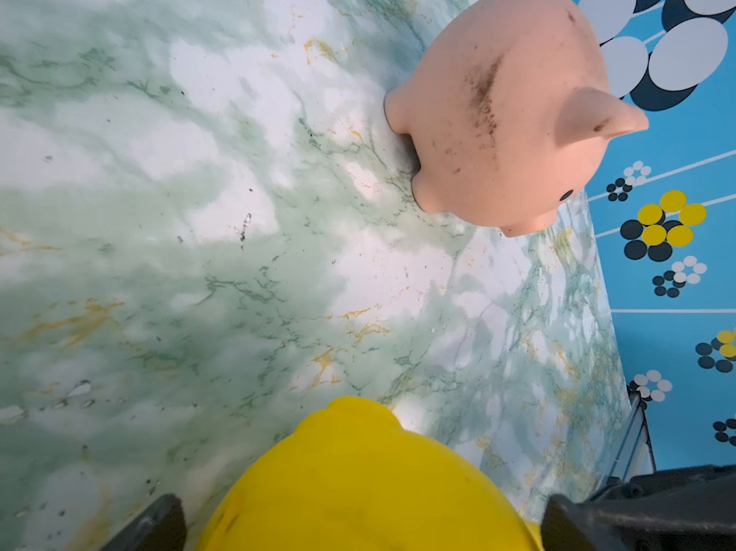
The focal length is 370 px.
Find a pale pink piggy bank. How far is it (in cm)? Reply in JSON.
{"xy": [506, 107], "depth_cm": 17.2}
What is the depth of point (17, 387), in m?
0.094
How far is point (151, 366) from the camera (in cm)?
11.5
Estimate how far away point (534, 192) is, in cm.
19.1
